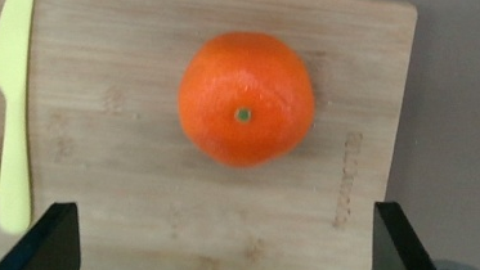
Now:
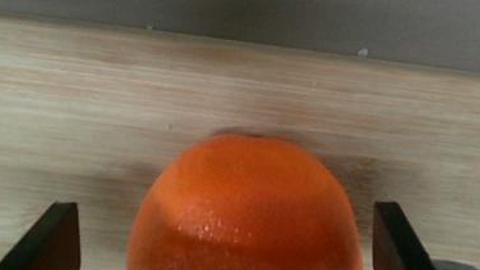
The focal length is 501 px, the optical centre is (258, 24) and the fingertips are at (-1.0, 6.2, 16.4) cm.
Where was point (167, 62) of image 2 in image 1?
out of view
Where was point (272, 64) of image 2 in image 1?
out of view
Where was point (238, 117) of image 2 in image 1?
[240, 26]
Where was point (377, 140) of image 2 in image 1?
[326, 40]
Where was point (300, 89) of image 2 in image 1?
[278, 8]
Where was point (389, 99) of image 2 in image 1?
[333, 14]
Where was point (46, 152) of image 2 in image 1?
[121, 51]
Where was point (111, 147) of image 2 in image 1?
[161, 47]
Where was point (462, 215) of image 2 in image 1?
[381, 88]
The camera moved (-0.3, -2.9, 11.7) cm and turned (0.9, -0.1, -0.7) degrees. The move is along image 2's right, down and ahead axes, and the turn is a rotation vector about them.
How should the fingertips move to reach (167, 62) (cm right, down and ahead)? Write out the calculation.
Match in image 1: out of view, so can't triangulate
Depth by eye ≈ 18.3 cm
Right of the camera = (x − centre x) × depth ÷ focal length = (167 − 258) × 18.3 ÷ 501 = -3.3 cm
Down from the camera = (y − centre y) × depth ÷ focal length = (62 − 24) × 18.3 ÷ 501 = 1.4 cm
From the fingertips = (right, down, depth) − fingertips = (-3.3, 1.4, 18.3) − (-1.0, 6.2, 16.4) = (-2.3, -4.8, 1.9) cm
Would closing now pinch that exact spot? no
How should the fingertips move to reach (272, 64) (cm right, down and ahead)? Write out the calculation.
Match in image 1: out of view, so can't triangulate
Depth by eye ≈ 18.3 cm
Right of the camera = (x − centre x) × depth ÷ focal length = (272 − 258) × 18.3 ÷ 501 = 0.5 cm
Down from the camera = (y − centre y) × depth ÷ focal length = (64 − 24) × 18.3 ÷ 501 = 1.5 cm
From the fingertips = (right, down, depth) − fingertips = (0.5, 1.5, 18.3) − (-1.0, 6.2, 16.4) = (1.5, -4.7, 1.9) cm
Would closing now pinch that exact spot? no
